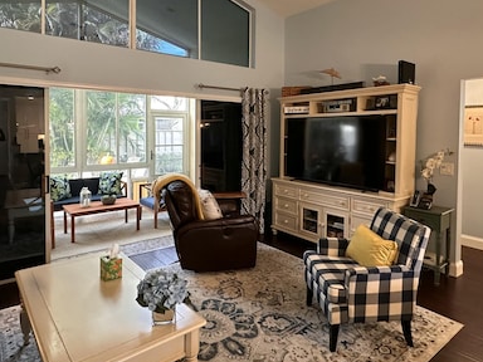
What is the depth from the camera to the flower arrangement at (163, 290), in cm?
174.5
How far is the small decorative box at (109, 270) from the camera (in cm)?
230.3
